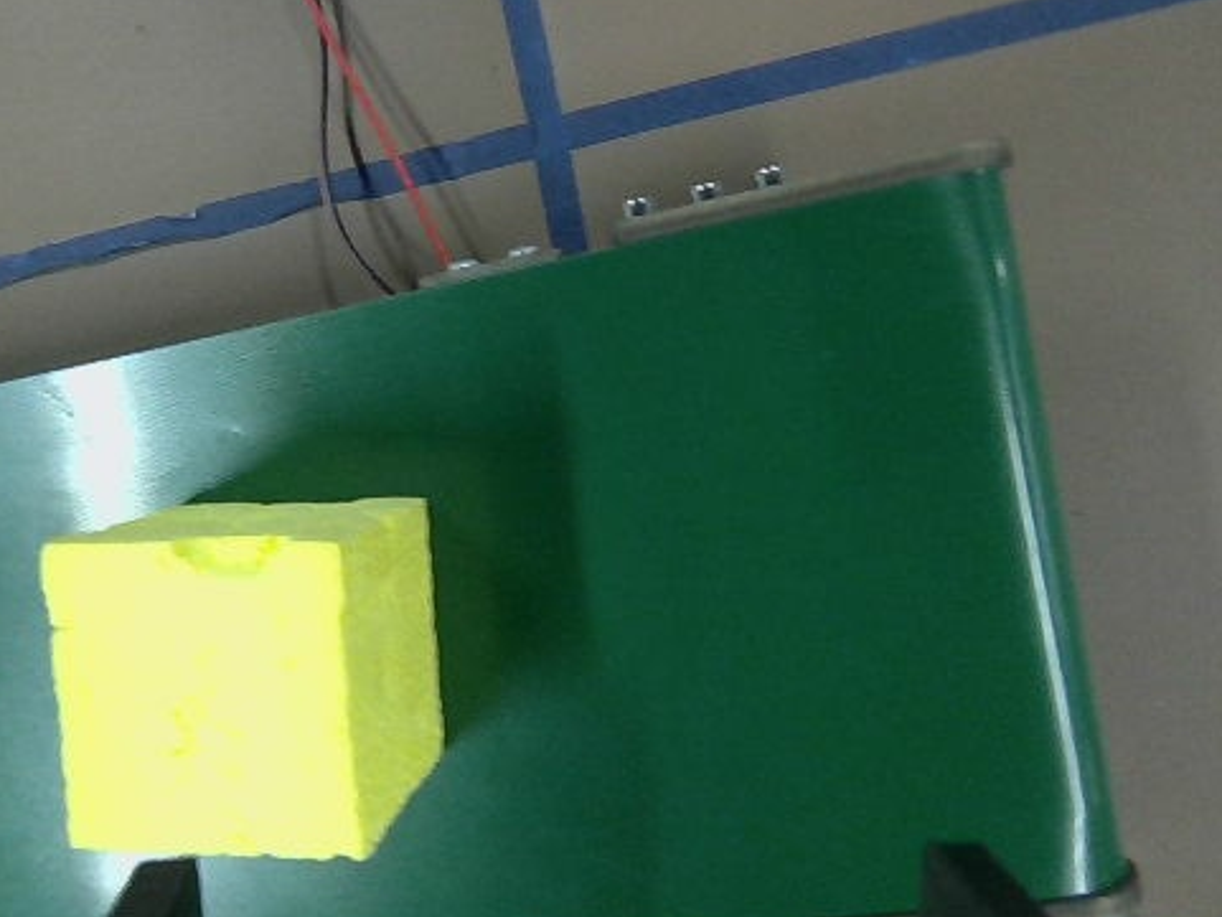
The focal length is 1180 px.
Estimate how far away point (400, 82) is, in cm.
33.1
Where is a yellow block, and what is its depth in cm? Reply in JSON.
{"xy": [242, 643], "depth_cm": 21.2}
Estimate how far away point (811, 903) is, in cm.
24.9
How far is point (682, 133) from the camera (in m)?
0.31
